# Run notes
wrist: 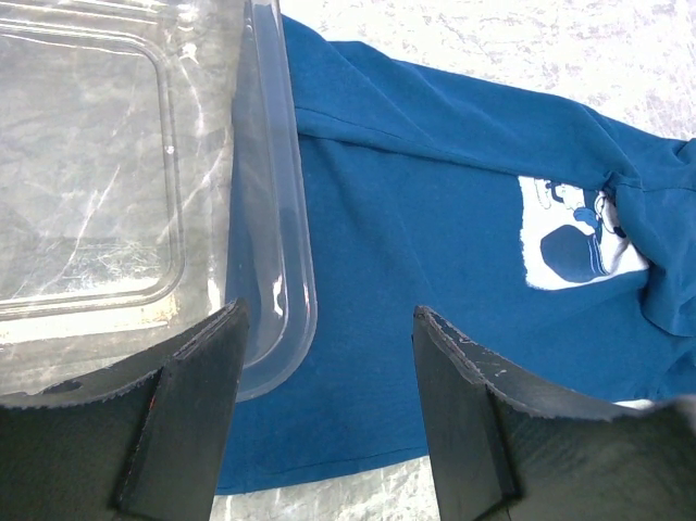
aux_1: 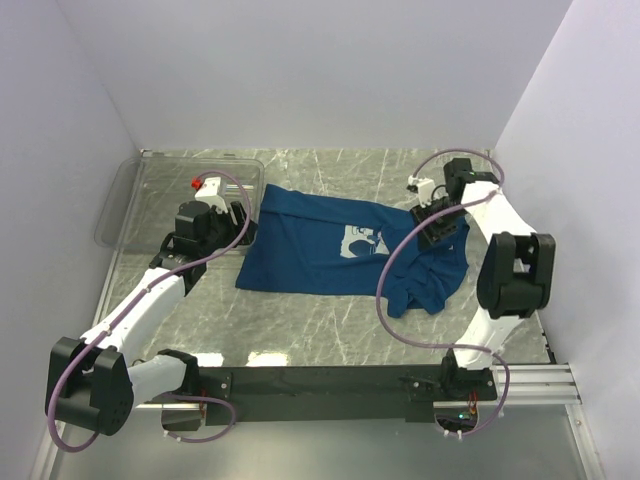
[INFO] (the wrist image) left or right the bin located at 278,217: left
